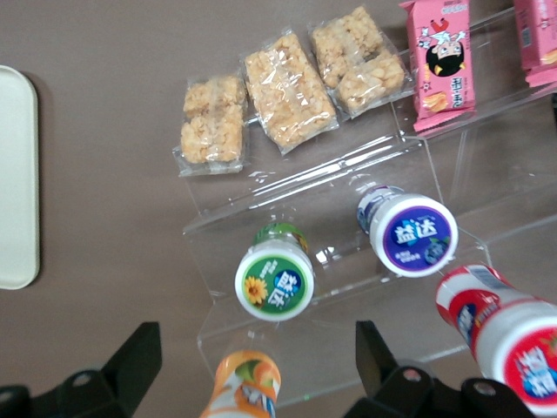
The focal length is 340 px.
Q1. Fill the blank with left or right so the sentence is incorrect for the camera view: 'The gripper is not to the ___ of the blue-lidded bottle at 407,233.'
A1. Left.

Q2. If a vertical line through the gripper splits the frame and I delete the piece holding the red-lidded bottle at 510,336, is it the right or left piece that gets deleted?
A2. Right.

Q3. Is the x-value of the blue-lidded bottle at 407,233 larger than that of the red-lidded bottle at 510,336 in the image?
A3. No.

